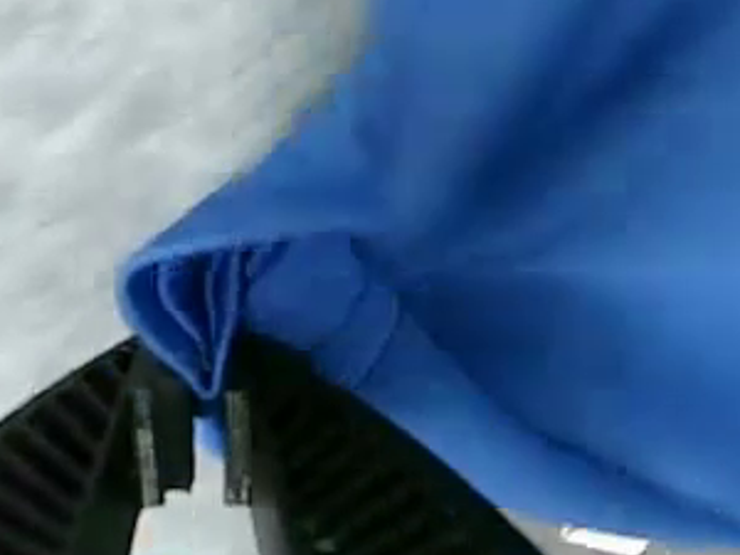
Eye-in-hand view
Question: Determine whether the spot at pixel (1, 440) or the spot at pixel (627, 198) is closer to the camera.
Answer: the spot at pixel (1, 440)

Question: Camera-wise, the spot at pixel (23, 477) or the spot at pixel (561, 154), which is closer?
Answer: the spot at pixel (23, 477)

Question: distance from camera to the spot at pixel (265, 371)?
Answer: 118 mm

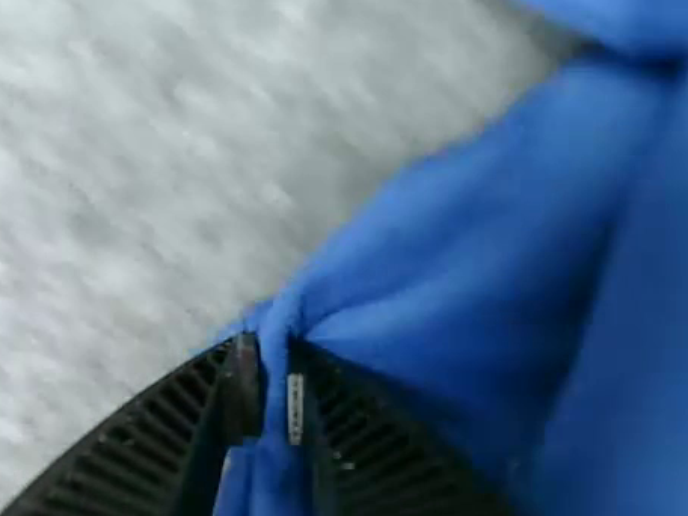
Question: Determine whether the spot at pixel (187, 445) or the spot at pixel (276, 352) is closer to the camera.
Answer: the spot at pixel (187, 445)

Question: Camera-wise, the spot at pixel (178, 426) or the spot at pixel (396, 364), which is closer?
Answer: the spot at pixel (178, 426)

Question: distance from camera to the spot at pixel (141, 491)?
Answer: 88 mm

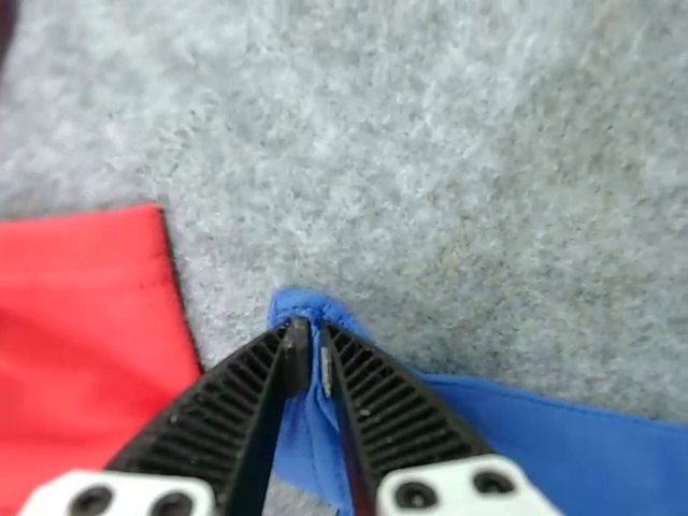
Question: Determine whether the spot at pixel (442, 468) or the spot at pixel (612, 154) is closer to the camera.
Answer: the spot at pixel (442, 468)

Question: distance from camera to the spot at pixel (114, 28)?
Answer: 108 mm

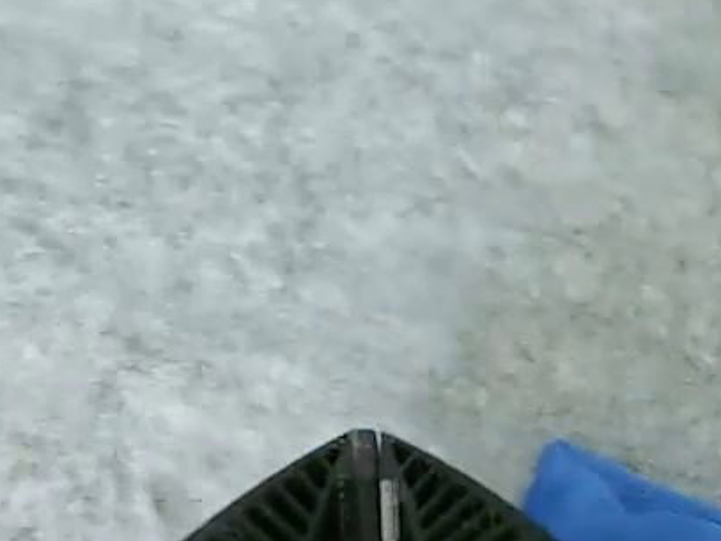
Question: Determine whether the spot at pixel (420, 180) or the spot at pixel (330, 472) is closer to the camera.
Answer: the spot at pixel (330, 472)

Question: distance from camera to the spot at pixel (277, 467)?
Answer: 150 mm

